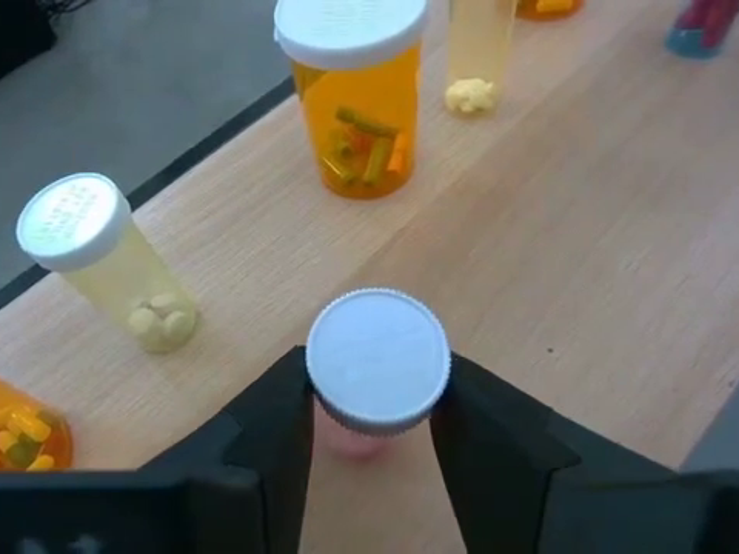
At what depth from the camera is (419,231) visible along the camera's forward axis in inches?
7.12

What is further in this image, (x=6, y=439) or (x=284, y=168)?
(x=284, y=168)

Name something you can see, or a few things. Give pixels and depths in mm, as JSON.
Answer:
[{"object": "shelf", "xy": [630, 231], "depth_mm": 175}, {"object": "orange bottle", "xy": [353, 85], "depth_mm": 144}, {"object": "pale yellow bottle", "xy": [107, 263], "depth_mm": 121}, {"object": "small pink bottle", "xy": [377, 370], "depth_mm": 89}]

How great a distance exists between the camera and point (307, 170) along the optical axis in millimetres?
200

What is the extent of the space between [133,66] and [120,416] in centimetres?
211.4

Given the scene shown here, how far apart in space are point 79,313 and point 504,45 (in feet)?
0.606

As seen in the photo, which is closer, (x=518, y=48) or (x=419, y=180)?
(x=419, y=180)

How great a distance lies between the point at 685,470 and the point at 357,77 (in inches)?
5.41

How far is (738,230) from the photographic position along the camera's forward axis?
0.172 m

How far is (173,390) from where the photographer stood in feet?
0.508

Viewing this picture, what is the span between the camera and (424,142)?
204 millimetres

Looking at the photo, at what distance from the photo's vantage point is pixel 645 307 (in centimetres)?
16.0

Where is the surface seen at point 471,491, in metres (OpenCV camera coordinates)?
(0.017, 0.035, 0.083)

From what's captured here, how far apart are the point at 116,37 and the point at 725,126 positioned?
7.773ft

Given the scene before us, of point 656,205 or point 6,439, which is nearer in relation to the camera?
point 6,439

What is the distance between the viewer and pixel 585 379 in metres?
0.149

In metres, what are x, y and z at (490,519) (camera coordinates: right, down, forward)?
(0.018, 0.037, 0.076)

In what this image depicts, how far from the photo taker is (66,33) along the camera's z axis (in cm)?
206.1
